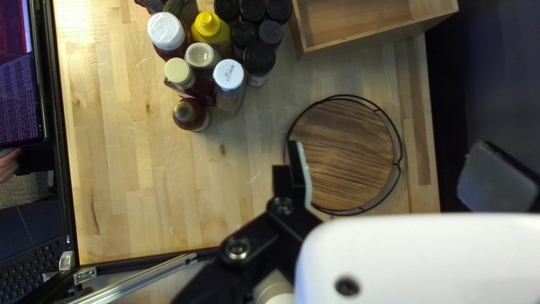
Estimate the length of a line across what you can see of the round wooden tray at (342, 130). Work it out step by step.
True span ≈ 24.8 cm
Edges: (328, 98), (370, 208)
Span in pixels = √((370 − 328)² + (208 − 98)²) = 118 px
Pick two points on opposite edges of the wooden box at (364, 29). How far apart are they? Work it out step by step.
True span ≈ 27.2 cm
Edges: (291, 29), (426, 29)
Span in pixels = 426 − 291 = 135 px
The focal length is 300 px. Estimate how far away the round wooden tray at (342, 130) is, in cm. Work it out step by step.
Distance = focal length × true span / span in pixels = 300 × 24.8 / 118 = 63.1 cm
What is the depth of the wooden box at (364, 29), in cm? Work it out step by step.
Distance = focal length × true span / span in pixels = 300 × 27.2 / 135 = 60.4 cm
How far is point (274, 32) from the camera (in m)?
0.508
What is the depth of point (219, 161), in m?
0.614
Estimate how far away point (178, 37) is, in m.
0.466
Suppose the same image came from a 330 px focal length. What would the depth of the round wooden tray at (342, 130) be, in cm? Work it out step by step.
Distance = focal length × true span / span in pixels = 330 × 24.8 / 118 = 69.4 cm
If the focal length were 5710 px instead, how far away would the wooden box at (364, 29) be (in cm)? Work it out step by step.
Distance = focal length × true span / span in pixels = 5710 × 27.2 / 135 = 1150.5 cm
